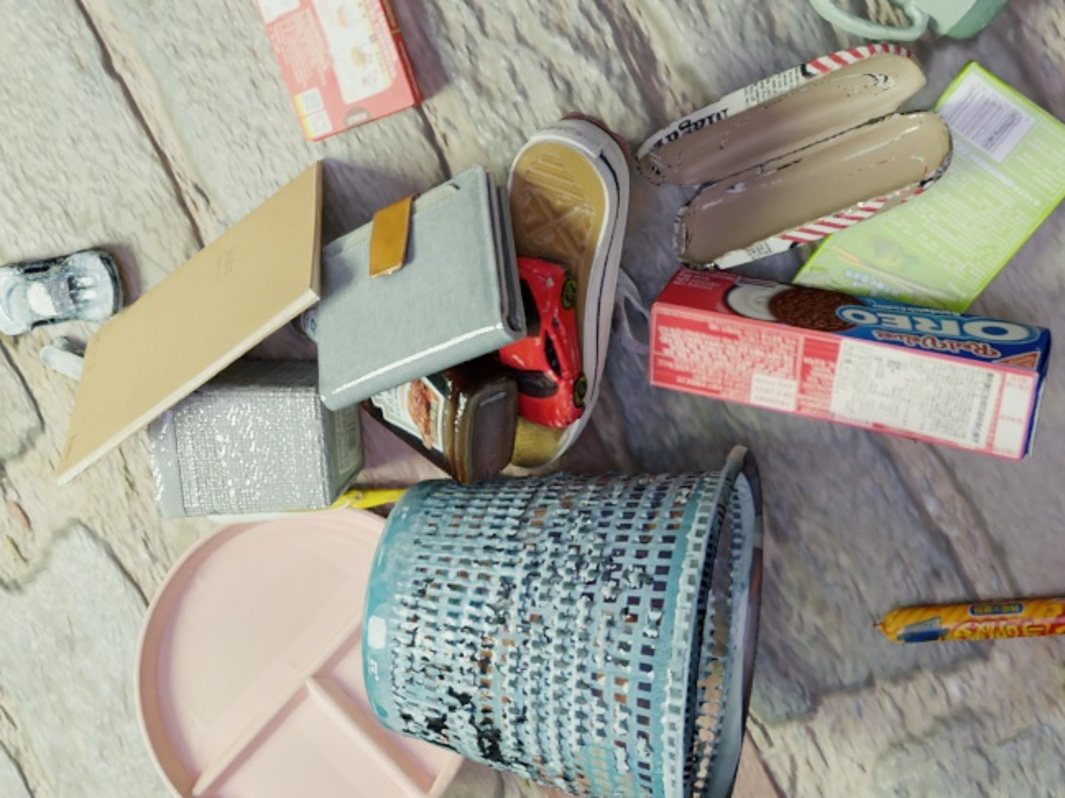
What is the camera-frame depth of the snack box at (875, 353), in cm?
82.9
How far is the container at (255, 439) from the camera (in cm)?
95.9
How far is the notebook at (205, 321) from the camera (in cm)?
92.9
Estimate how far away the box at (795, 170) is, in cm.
82.0
